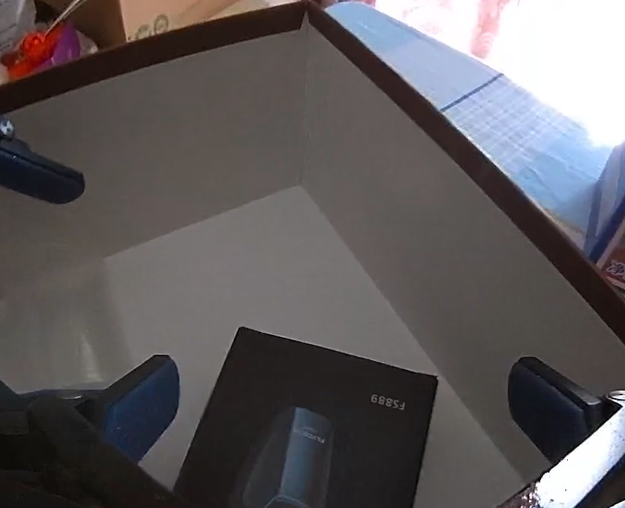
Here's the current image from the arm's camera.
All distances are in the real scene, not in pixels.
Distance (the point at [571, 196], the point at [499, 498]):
205 millimetres
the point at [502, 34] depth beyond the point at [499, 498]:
1056 millimetres
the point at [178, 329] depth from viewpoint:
268 millimetres
